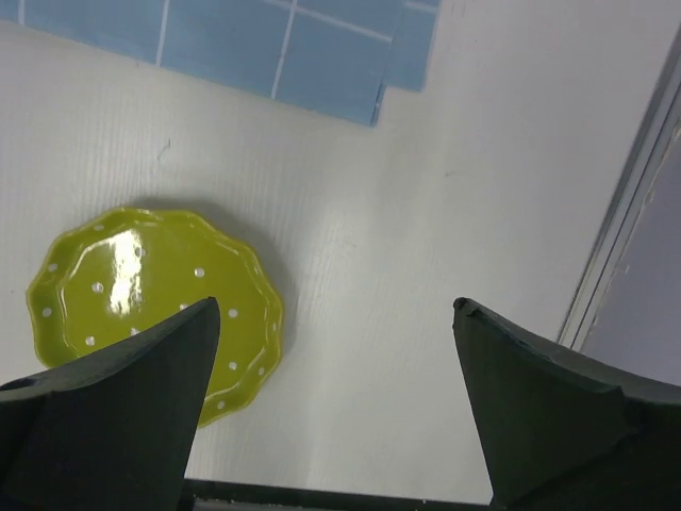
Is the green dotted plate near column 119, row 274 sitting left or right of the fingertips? left
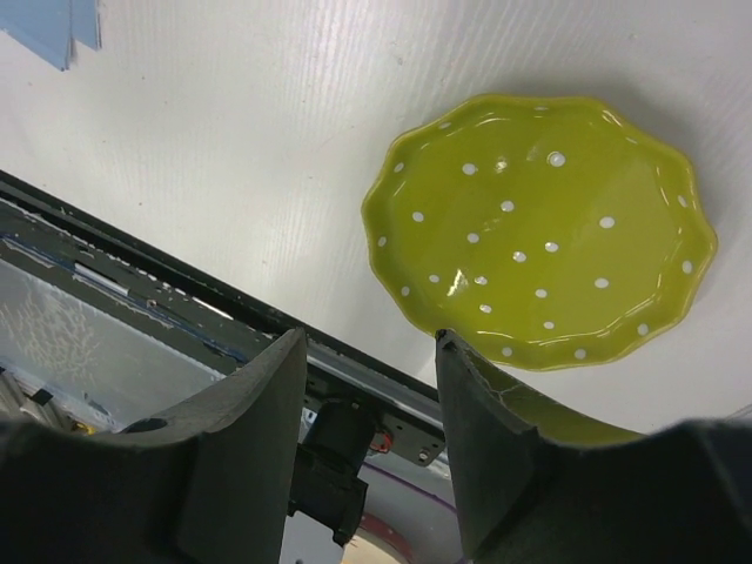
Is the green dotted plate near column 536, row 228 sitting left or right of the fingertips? right
